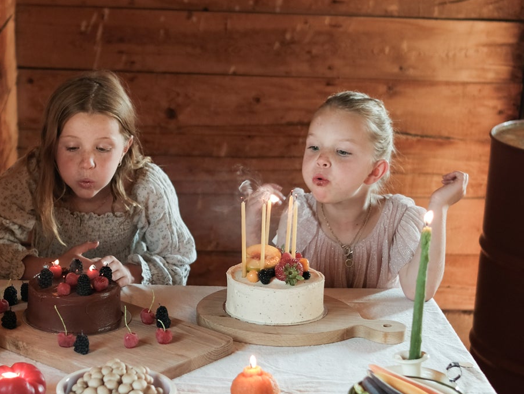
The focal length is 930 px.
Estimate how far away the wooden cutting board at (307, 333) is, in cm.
160.8
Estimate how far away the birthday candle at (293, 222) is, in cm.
171.6
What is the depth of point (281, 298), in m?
1.637
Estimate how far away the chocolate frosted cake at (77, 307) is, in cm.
156.6
